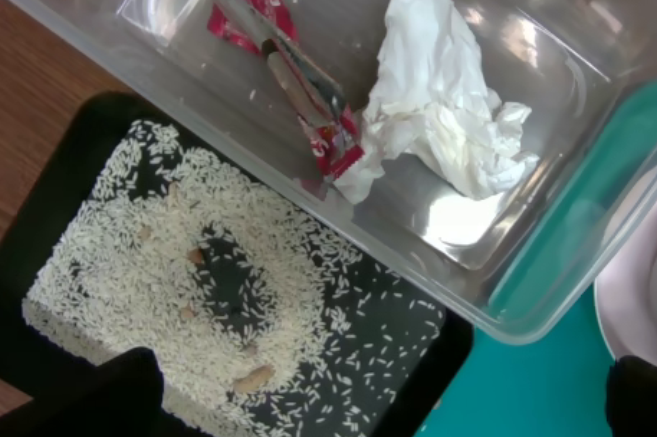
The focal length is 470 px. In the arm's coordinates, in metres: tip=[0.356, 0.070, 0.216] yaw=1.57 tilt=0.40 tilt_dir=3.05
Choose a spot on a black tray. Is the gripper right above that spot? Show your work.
Black tray: pixel (25, 237)
Spot straight below the gripper: (372, 242)
Offset right in the image: about -0.221 m
Offset up in the image: about 0.001 m
Image right, in the arm's axes = (cos(yaw), sin(yaw)) = (cos(1.57), sin(1.57)) = (0.001, 1.000)
Image up, in the arm's axes = (-sin(yaw), cos(yaw)) = (-1.000, 0.001)
Move = offset right * image right + offset up * image up = -0.221 * (0.001, 1.000) + 0.001 * (-1.000, 0.001) = (-0.001, -0.221) m
New position = tip + move = (0.356, 0.070) + (-0.001, -0.221) = (0.355, -0.151) m
Length of the move = sqrt((-0.001)^2 + (-0.221)^2) = 0.221 m
Lined up (within 0.02 m)? 0.221 >= 0.02, so no
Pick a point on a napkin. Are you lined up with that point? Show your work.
Napkin: pixel (450, 108)
Spot straight below the gripper: (372, 242)
Offset right in the image: about 0.043 m
Offset up in the image: about 0.082 m
Image right, in the arm's axes = (cos(yaw), sin(yaw)) = (cos(1.57), sin(1.57)) = (0.001, 1.000)
Image up, in the arm's axes = (-sin(yaw), cos(yaw)) = (-1.000, 0.001)
Move = offset right * image right + offset up * image up = 0.043 * (0.001, 1.000) + 0.082 * (-1.000, 0.001) = (-0.082, 0.043) m
New position = tip + move = (0.356, 0.070) + (-0.082, 0.043) = (0.274, 0.113) m
Length of the move = sqrt((-0.082)^2 + 0.043^2) = 0.093 m
Lined up (within 0.02 m)? 0.093 >= 0.02, so no
